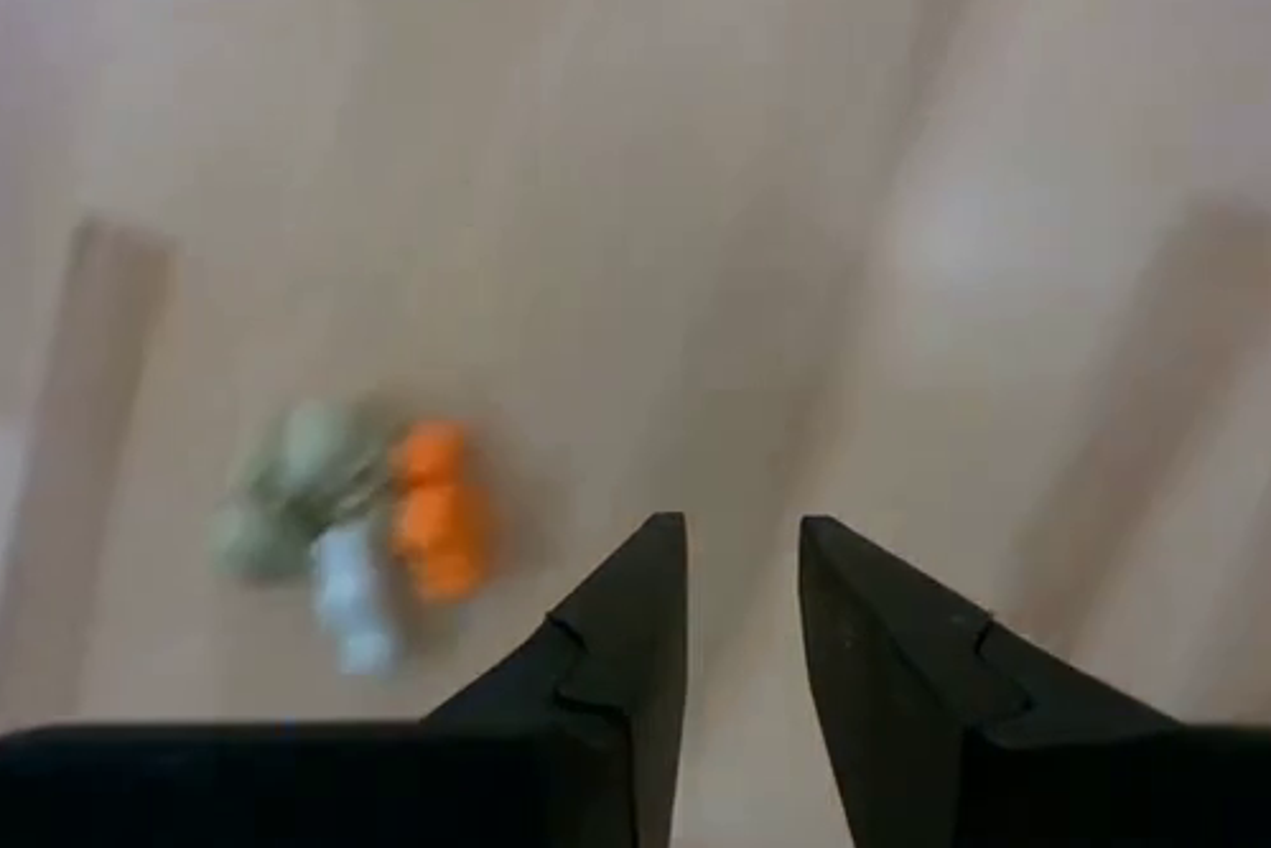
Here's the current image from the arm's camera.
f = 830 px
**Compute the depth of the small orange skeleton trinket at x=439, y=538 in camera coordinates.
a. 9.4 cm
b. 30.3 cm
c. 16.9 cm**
c. 16.9 cm

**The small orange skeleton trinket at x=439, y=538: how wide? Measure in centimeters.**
1.9 cm

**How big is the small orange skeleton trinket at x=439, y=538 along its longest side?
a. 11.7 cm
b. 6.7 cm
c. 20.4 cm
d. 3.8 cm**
d. 3.8 cm

